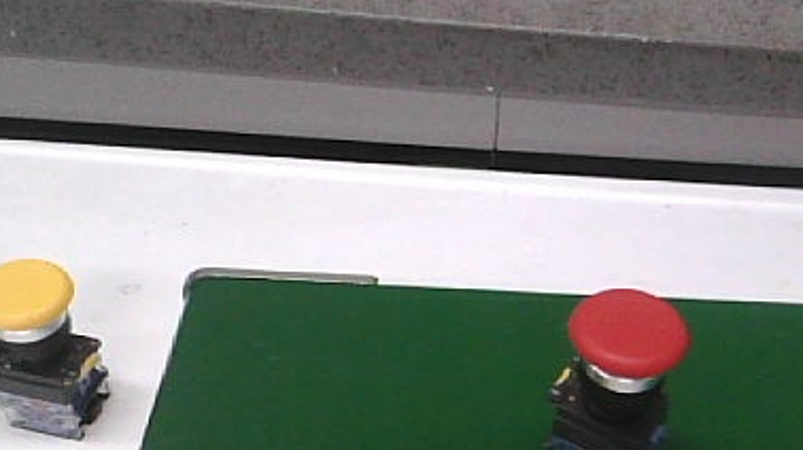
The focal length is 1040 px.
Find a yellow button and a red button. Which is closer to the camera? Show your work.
Yellow button: at (22, 293), depth ≈ 41.1 cm
Red button: at (627, 332), depth ≈ 33.0 cm
Compare the depths: 33.0 < 41.1
Closer: red button
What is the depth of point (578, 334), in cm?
33.0
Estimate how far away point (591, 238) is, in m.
0.58
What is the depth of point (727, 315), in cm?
44.5
